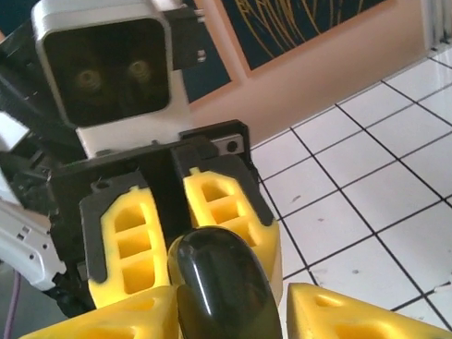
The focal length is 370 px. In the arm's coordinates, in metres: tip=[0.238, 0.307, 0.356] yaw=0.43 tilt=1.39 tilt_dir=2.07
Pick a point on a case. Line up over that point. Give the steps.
Case: pixel (223, 305)
Going straight down, the gripper lands at: (235, 303)
Gap right in the image ≈ 0.001 m
Gap up in the image ≈ -0.007 m
Image right, in the arm's axes = (cos(yaw), sin(yaw)) = (cos(0.43), sin(0.43)) = (0.909, 0.417)
Image up, in the arm's axes = (-sin(yaw), cos(yaw)) = (-0.417, 0.909)
Move = gap right · image right + gap up · image up = 0.001 · (0.909, 0.417) + (-0.007) · (-0.417, 0.909) = (0.004, -0.006) m
Target = tip + move = (0.238, 0.307) + (0.004, -0.006) = (0.242, 0.301) m
Distance to move = √(0.004² + (-0.006)²) = 0.007 m
Lined up before moving (within 0.02 m)? 0.007 < 0.02, so yes
